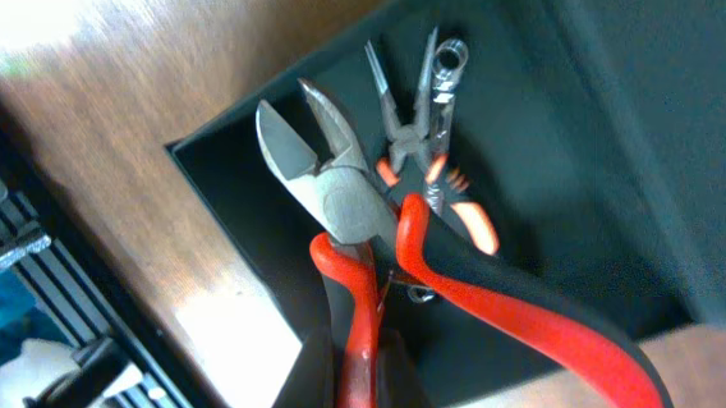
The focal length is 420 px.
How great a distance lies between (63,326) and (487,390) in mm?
332

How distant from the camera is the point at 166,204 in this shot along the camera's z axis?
304 millimetres

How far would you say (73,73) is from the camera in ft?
0.927

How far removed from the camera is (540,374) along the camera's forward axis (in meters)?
0.213

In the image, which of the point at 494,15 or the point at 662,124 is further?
the point at 494,15

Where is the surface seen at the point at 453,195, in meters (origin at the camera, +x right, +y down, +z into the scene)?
(0.054, -0.005, 0.250)

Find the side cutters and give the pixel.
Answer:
(331, 193)

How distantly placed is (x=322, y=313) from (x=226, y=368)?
0.149m

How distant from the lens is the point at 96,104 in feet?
0.943

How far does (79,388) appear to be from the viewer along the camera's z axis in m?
0.304

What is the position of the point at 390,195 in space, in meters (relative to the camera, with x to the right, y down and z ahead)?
(0.018, -0.006, 0.275)

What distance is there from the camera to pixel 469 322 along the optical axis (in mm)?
291

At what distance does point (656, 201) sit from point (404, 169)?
0.135 metres

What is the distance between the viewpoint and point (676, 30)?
0.544ft

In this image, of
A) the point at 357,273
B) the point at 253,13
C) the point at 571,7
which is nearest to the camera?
the point at 357,273

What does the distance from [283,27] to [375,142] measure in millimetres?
91

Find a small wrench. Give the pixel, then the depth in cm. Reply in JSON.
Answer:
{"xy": [442, 73], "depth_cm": 23.9}

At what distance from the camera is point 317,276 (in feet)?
0.871

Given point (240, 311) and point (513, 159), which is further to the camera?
point (240, 311)
